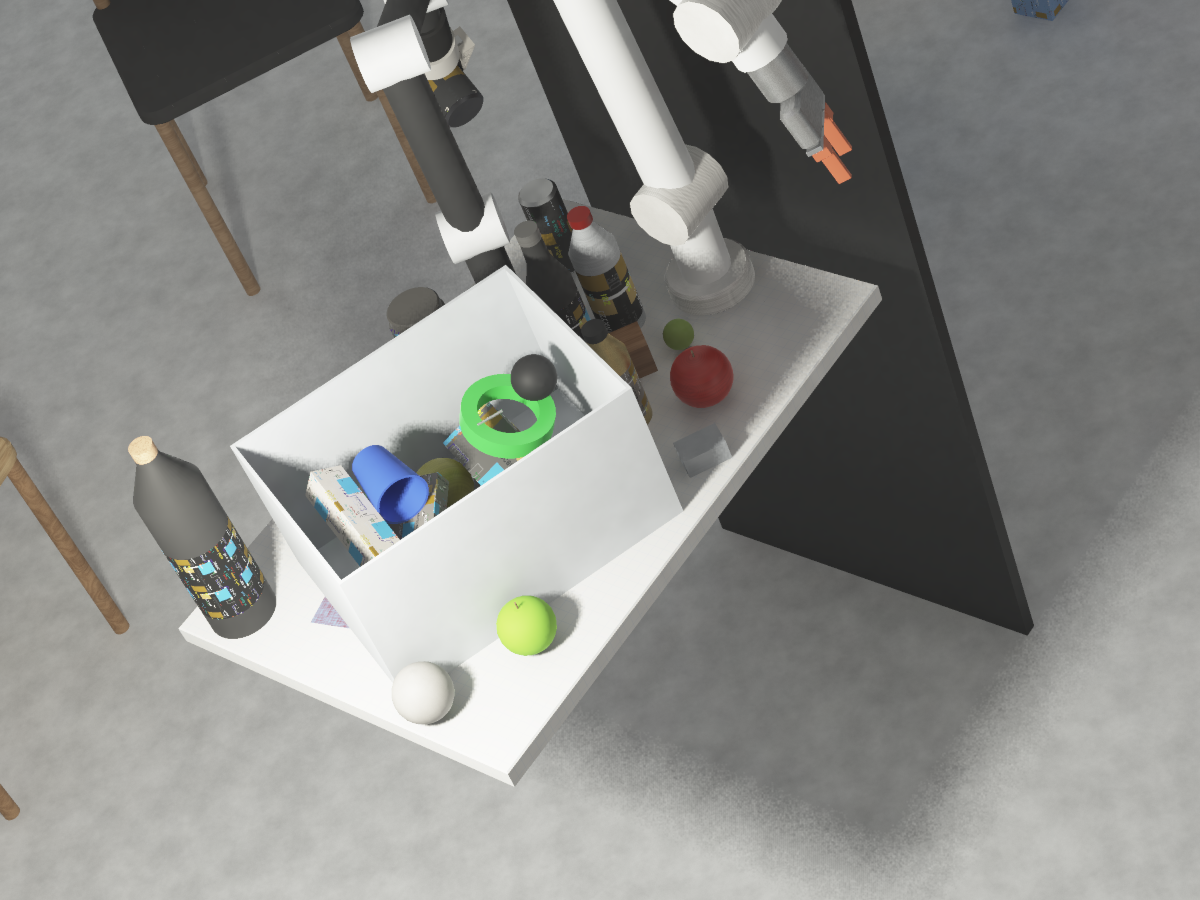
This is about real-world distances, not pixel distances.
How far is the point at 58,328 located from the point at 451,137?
2.063m

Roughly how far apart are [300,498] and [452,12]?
2.352m

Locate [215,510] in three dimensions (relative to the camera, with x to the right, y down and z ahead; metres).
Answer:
(-0.455, 0.072, 3.173)

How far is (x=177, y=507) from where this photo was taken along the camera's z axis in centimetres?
312.4

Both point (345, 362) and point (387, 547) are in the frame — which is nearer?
point (387, 547)

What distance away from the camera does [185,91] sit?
471.8 centimetres

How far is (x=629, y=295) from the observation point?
11.178ft

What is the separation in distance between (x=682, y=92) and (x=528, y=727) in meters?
0.884

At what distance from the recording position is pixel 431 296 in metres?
3.460

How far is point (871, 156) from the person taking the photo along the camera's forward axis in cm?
330.3

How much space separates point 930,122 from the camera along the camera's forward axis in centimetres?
478.4

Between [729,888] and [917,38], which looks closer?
[729,888]

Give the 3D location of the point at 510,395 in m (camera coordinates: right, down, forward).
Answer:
(-0.109, -0.066, 3.271)

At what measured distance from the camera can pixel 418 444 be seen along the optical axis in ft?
10.961

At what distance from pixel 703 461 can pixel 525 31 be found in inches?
27.04

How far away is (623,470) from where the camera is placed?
3.121 metres

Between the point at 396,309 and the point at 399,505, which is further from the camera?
the point at 396,309

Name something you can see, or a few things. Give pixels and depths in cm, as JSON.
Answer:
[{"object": "bottle", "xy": [603, 272], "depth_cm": 336.1}]
